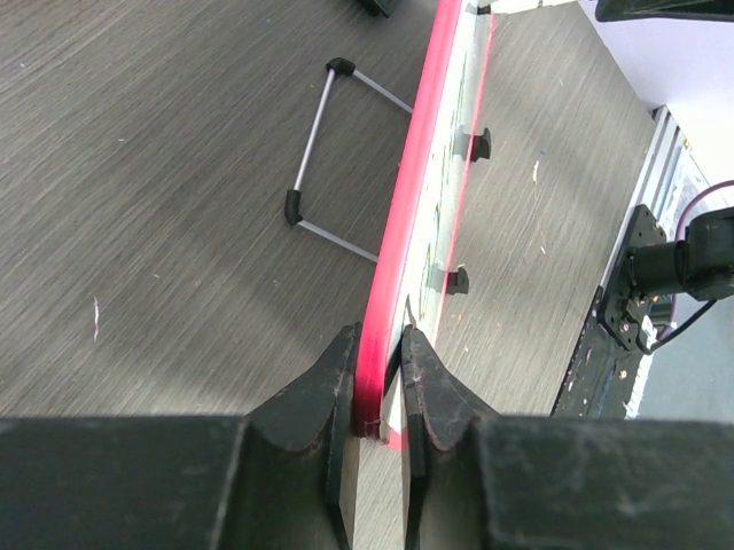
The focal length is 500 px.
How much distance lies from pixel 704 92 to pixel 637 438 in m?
0.87

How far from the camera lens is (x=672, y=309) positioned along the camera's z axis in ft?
2.00

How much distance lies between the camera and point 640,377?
58.7 centimetres

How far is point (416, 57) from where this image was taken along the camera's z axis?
47.1 cm

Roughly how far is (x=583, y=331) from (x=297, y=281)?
0.35 m

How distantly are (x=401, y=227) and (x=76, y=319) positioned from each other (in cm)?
24.7

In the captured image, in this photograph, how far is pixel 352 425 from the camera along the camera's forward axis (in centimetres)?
11.4

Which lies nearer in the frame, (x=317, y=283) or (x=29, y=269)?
(x=29, y=269)

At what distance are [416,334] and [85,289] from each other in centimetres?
23.8

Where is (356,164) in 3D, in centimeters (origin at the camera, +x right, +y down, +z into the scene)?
(-0.8, -9.2, 41.2)

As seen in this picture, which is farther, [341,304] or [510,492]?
[341,304]

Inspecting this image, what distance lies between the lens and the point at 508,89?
538 millimetres

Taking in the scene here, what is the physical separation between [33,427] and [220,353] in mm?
306

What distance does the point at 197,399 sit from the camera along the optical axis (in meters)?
0.32

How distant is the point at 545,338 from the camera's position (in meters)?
0.51

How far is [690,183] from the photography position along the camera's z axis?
75.6cm

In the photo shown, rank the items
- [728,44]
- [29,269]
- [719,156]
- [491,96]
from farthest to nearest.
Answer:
1. [719,156]
2. [728,44]
3. [491,96]
4. [29,269]

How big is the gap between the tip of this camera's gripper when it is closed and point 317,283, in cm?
23.0

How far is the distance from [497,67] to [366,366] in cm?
51.0

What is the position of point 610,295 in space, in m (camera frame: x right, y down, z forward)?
(0.286, 0.023, 0.568)

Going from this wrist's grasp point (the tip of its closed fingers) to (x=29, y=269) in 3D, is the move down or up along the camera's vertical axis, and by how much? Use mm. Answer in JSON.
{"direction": "up", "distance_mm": 22}

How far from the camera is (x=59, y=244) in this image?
0.29m

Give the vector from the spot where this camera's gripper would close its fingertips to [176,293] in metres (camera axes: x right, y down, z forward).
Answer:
(-0.125, -0.007, 0.171)

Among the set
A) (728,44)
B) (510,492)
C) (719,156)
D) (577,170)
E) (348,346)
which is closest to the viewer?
(510,492)

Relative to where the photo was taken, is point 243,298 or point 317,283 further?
point 317,283

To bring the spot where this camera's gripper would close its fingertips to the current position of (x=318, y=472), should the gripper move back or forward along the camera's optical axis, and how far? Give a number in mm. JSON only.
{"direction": "back", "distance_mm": 87}

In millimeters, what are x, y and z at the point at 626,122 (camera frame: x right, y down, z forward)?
(362, -213, 674)
